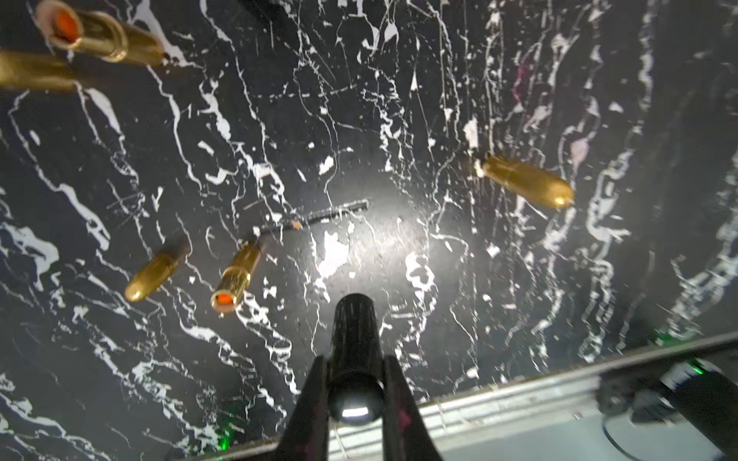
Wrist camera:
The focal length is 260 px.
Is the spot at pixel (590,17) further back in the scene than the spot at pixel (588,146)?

Nope.

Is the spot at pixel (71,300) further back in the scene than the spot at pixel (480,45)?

Yep.

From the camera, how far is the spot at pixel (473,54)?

The camera is separated from the spot at pixel (473,54) by 17.3 centimetres.

